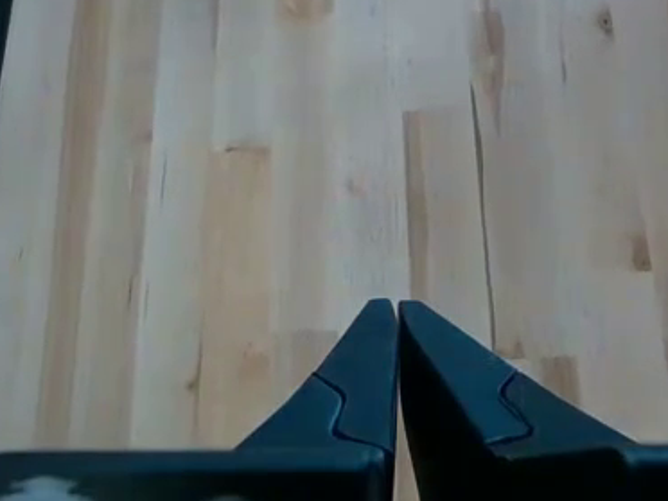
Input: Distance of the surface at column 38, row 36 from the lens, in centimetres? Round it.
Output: Close to 47 cm.
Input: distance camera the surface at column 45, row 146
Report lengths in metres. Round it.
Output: I'd say 0.44 m.
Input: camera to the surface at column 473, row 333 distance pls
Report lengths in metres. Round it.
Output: Close to 0.33 m.
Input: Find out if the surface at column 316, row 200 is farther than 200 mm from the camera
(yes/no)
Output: Yes
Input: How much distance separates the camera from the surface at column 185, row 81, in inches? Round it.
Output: Looks like 17 in.
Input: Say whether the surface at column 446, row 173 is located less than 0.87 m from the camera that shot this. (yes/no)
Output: Yes
